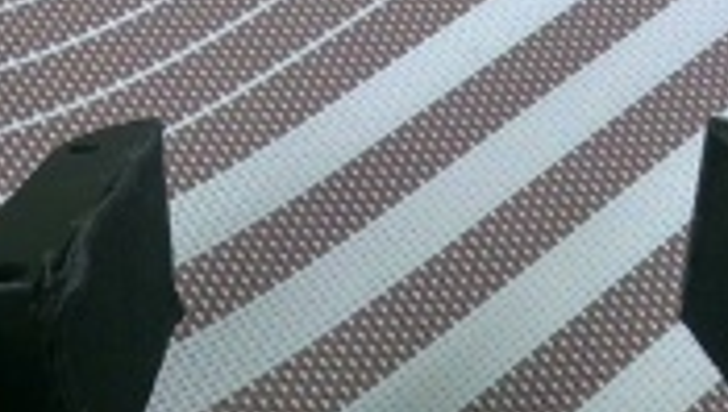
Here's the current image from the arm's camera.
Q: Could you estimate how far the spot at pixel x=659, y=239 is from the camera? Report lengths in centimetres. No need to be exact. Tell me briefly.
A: 16 centimeters from the camera.
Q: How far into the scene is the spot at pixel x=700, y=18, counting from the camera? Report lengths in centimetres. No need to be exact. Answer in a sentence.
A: That's 18 centimeters.
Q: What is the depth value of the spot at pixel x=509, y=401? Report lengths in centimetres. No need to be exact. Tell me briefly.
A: 15 centimeters.
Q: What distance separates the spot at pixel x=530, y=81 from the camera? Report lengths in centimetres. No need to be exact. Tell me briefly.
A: Around 17 centimeters.
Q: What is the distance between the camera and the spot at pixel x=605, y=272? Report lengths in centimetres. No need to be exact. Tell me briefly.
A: Somewhere near 16 centimeters.
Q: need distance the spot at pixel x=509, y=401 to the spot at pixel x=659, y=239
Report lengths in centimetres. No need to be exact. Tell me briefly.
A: Straight line: 4 centimeters.
